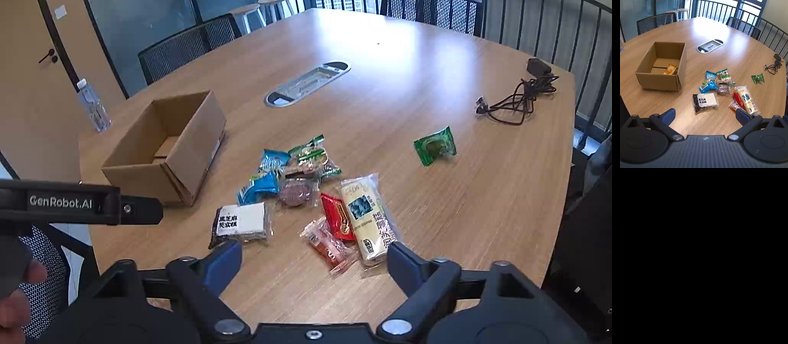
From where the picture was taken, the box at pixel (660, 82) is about 29.2 cm away.
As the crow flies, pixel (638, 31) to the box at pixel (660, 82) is 83.0 cm.
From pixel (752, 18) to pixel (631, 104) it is 195.7 cm.
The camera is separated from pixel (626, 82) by 33.7 cm.
